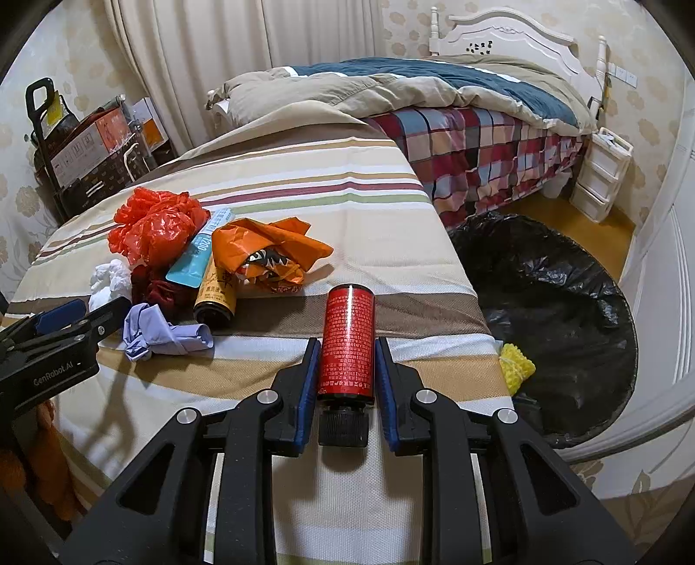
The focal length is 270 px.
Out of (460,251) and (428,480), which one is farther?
(460,251)

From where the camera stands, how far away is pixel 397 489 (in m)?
0.082

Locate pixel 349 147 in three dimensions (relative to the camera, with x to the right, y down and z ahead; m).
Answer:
(0.001, -0.155, 0.286)

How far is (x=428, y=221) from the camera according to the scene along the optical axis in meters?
0.186

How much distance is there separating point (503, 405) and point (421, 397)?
0.191ft

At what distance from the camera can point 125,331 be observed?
0.126 meters

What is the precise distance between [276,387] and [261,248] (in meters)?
0.070

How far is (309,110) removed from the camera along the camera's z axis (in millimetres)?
305

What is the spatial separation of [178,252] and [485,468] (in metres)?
0.189

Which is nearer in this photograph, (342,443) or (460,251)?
(342,443)

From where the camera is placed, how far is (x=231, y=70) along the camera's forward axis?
1.287 meters

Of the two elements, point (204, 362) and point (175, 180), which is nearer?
point (204, 362)

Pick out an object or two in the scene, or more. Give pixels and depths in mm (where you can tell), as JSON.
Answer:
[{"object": "plaid sheet", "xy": [486, 152], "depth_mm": 611}, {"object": "wood floor", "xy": [577, 230]}]

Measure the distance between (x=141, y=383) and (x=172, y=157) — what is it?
1.914 m

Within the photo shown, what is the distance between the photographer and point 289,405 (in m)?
0.078

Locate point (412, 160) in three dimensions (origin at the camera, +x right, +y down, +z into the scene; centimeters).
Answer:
(13.3, -24.9, 50.4)

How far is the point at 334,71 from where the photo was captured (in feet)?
2.583

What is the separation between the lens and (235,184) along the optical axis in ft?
0.847
